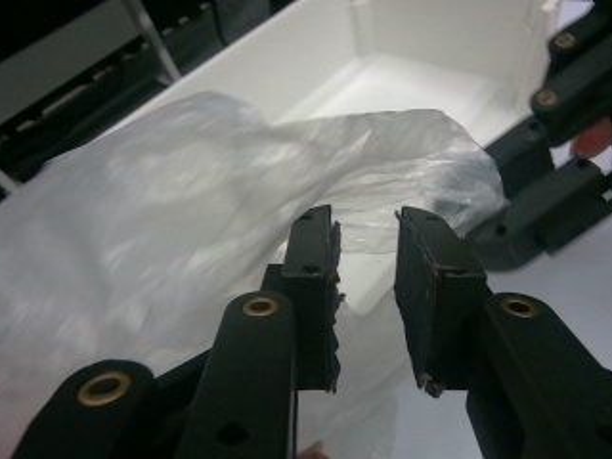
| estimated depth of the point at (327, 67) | 40 centimeters |
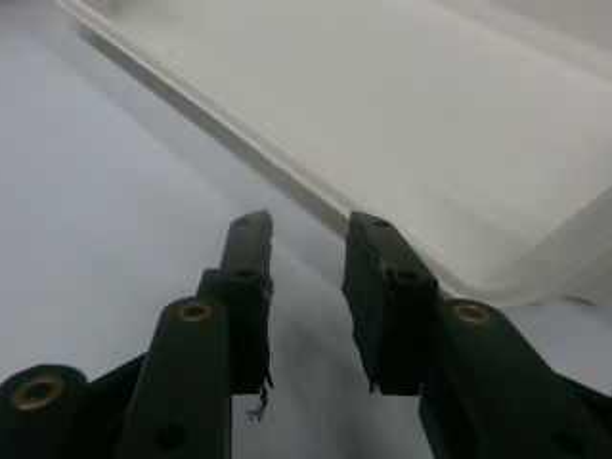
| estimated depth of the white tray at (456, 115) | 19 centimeters |
